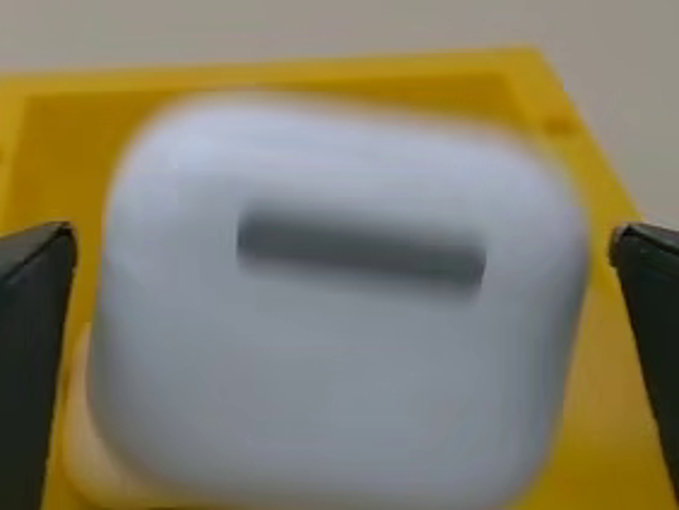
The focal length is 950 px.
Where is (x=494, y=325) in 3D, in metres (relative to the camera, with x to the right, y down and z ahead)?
(0.015, 0.007, 0.094)

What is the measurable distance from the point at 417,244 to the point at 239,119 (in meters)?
0.021

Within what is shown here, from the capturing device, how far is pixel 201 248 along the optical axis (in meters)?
0.090

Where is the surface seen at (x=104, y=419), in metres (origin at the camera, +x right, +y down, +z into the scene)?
(-0.024, 0.017, 0.096)

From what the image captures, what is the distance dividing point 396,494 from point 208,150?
0.039 m

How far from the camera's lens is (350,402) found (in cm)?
9.4

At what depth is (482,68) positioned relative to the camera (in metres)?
0.212

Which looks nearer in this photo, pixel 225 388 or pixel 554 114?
pixel 225 388

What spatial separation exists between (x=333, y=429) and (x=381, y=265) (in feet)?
0.055

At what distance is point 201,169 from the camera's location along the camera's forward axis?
89 mm

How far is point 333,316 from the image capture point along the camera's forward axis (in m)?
0.093

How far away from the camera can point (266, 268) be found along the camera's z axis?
0.300ft

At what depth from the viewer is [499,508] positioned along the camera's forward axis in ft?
0.324

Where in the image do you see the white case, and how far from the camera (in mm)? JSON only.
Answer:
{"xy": [326, 333], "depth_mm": 93}

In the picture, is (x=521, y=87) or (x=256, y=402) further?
(x=521, y=87)

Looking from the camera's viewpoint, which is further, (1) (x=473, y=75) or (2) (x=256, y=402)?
(1) (x=473, y=75)

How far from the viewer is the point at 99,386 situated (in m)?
0.096

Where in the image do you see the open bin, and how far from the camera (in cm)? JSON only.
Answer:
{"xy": [20, 123], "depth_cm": 19.9}
